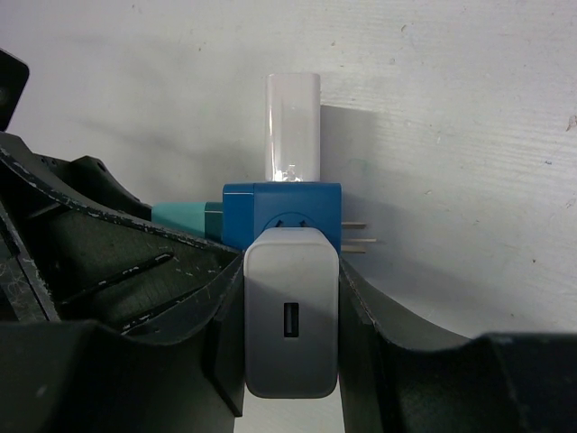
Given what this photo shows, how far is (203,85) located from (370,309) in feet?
0.820

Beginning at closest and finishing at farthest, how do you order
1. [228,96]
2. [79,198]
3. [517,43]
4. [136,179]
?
[79,198] → [517,43] → [228,96] → [136,179]

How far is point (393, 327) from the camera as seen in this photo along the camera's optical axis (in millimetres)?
76

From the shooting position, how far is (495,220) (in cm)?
18.2

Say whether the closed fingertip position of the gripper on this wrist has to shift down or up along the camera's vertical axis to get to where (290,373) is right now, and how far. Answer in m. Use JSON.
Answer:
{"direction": "down", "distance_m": 0.031}

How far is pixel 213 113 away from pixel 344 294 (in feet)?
0.709

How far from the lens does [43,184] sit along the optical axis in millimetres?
143

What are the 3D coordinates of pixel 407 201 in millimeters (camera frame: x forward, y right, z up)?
(204, 65, 12)

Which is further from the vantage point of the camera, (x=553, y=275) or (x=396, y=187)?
(x=396, y=187)

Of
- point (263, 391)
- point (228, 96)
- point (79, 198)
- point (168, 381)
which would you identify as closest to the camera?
point (168, 381)

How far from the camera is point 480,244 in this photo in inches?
7.32

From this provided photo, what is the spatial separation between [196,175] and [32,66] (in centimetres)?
30.6

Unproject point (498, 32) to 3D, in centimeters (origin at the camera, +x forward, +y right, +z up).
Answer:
(17.8, 10.3, 9.6)

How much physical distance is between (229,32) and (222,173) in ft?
0.347

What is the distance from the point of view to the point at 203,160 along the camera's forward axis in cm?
28.4

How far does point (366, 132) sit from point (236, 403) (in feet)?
0.545

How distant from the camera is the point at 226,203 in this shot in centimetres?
17.2

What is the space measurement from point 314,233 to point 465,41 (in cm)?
13.8

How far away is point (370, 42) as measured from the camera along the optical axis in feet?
0.694

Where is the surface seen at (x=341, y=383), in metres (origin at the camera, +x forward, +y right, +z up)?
(0.117, 0.015, -0.053)

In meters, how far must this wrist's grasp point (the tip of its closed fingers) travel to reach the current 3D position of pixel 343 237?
0.083

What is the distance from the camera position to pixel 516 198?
17.7 cm

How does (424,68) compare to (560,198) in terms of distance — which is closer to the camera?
(560,198)

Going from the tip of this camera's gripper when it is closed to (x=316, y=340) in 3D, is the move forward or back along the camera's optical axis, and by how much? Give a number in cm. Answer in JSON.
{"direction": "back", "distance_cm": 3.4}

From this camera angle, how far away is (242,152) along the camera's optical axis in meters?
0.264

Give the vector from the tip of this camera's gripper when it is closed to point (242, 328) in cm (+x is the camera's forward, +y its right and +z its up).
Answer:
(-3.7, -1.6, -1.6)

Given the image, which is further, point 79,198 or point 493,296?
point 493,296
